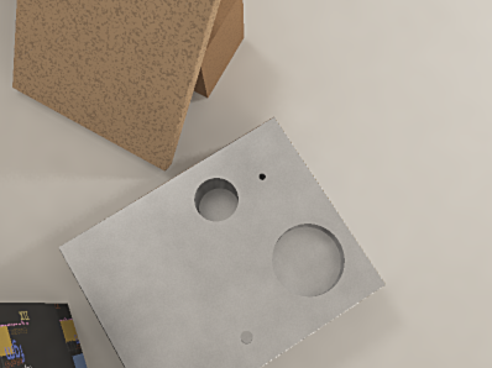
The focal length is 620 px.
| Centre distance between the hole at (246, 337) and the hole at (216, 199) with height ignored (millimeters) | 83 mm |
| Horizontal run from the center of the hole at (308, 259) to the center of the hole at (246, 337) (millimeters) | 58 mm |
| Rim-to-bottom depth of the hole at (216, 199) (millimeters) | 36 mm |
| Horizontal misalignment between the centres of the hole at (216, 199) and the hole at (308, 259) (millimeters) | 66 mm |
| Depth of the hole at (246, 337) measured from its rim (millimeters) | 5 mm |
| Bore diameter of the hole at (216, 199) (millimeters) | 27 mm |
